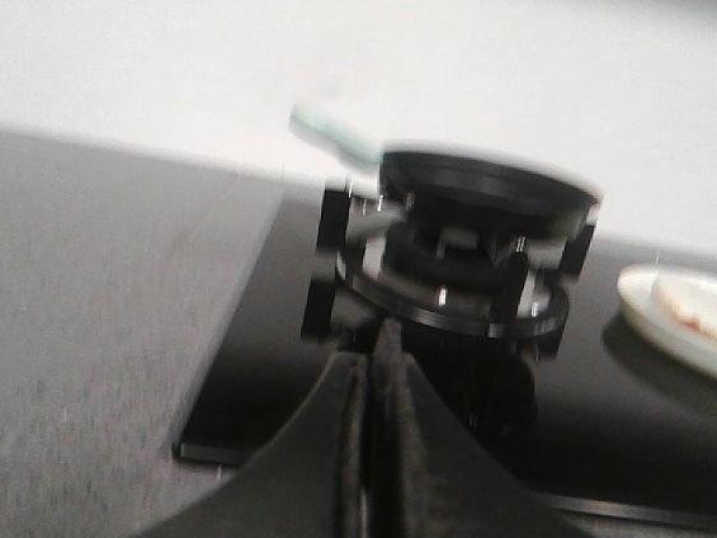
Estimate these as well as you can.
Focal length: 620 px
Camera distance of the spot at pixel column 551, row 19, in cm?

Close to 66.3 centimeters.

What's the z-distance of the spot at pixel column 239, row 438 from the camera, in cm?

About 26.6 centimeters.

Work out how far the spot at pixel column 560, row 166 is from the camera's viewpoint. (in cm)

The camera is 72.5 centimeters from the spot at pixel column 560, row 166.

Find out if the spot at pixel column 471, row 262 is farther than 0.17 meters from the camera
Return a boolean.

true

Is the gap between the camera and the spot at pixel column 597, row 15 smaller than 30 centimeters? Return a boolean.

false

